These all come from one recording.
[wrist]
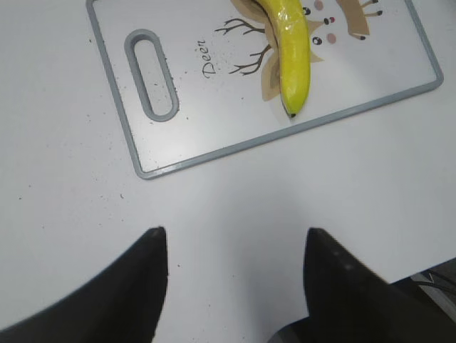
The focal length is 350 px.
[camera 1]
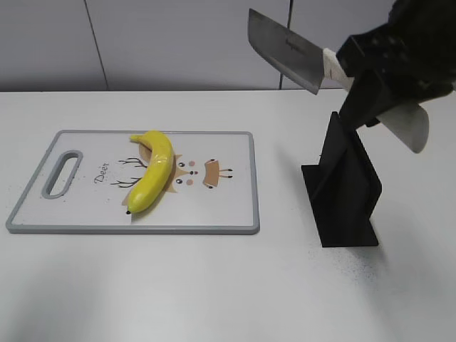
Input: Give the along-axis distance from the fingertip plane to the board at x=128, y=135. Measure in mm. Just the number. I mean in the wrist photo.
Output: 265
